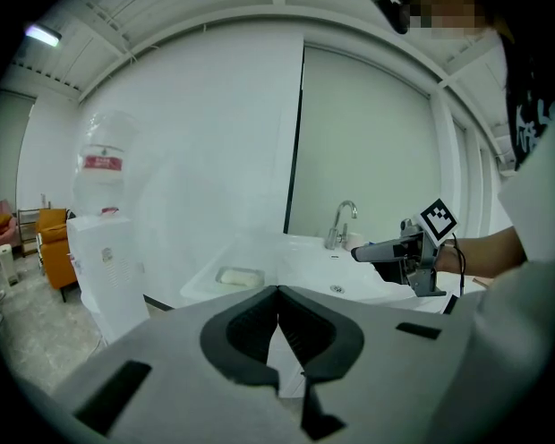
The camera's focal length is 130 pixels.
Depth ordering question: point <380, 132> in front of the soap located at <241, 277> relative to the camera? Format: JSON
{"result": false}

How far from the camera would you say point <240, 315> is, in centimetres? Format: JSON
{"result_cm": 6.5}

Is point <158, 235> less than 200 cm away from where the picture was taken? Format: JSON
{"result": true}

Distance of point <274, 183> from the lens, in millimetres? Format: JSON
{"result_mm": 696}

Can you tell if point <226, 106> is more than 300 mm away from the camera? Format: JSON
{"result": true}

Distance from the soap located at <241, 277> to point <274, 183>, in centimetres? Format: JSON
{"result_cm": 51.9}

